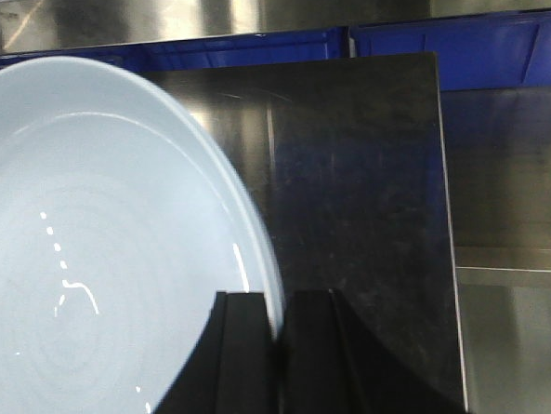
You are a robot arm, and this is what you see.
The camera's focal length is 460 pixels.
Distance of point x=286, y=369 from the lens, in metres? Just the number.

0.088

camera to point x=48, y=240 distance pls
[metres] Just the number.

0.168

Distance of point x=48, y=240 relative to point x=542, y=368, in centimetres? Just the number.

109.3

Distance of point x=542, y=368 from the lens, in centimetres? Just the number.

98.4

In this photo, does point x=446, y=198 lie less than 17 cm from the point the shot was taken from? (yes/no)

no

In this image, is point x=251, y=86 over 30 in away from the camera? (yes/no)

no

